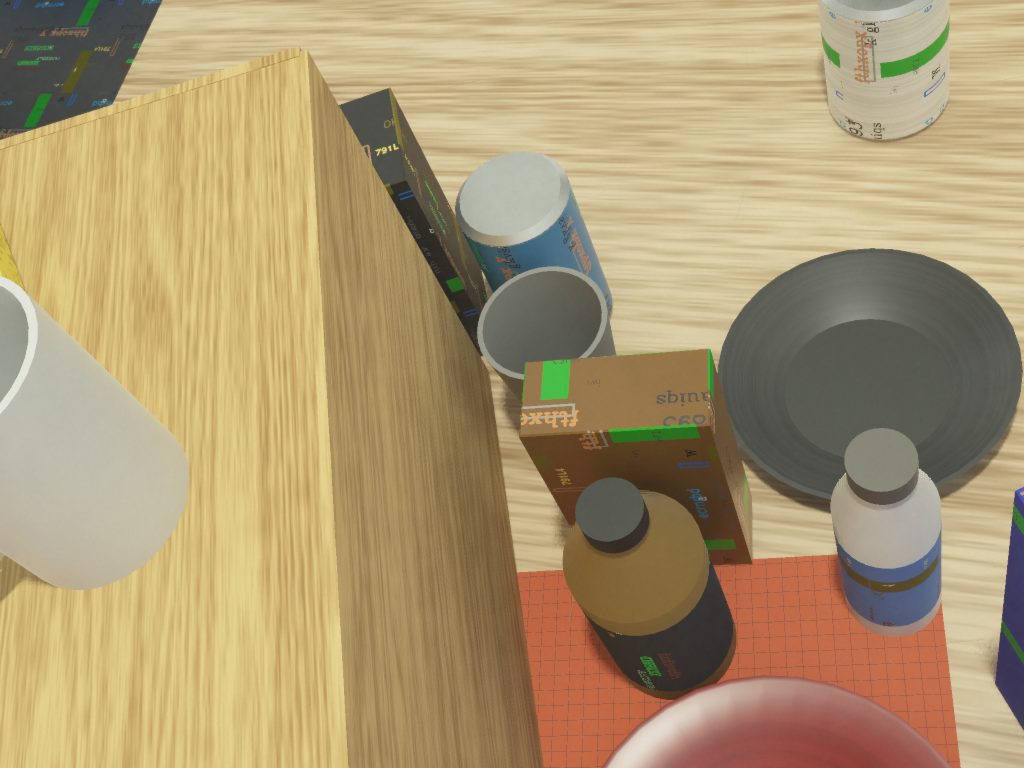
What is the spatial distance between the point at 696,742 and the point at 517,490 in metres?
0.187

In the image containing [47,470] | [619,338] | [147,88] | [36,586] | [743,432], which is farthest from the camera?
[147,88]

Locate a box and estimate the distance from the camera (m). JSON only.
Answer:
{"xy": [641, 437], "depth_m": 0.590}

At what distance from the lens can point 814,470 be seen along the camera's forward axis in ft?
2.331

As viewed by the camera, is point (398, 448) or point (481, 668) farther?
point (481, 668)

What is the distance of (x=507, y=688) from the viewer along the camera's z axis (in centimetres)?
64.6

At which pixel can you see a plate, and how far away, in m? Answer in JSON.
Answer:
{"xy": [869, 366], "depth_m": 0.744}

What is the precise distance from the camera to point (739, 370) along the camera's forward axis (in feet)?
2.457

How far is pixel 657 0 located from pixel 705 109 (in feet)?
0.375

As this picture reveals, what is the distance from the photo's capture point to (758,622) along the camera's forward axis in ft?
2.259

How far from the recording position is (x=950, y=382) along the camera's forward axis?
2.380 feet

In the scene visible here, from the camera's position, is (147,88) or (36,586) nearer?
(36,586)

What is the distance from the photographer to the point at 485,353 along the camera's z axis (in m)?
0.696

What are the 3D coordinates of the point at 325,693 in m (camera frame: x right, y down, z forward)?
(-0.060, 0.100, 0.422)

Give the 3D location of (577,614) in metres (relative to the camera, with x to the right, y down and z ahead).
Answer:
(0.036, 0.126, 0.719)

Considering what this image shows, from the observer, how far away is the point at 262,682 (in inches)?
16.96

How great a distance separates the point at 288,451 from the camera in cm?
47.5

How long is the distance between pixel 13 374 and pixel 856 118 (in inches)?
21.56

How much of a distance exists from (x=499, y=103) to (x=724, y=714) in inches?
18.63
